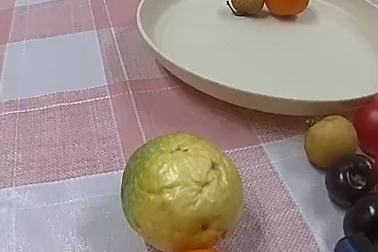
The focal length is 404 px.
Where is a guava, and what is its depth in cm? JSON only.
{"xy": [182, 201], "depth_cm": 13.6}
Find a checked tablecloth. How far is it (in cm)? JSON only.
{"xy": [56, 74], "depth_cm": 26.7}
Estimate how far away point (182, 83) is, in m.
0.257
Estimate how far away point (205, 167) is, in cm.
14.2
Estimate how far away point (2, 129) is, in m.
0.225
